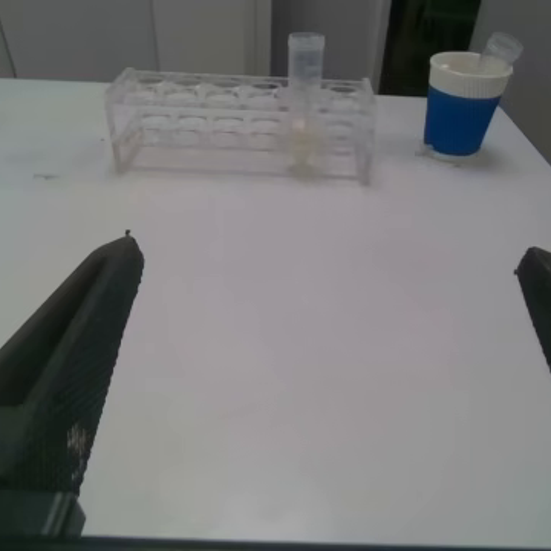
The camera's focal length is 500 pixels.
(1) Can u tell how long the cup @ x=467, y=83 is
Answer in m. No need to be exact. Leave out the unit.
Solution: 0.10
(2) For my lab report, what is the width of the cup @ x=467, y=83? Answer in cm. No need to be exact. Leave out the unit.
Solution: 6
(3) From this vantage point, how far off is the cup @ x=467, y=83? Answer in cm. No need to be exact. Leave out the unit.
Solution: 45
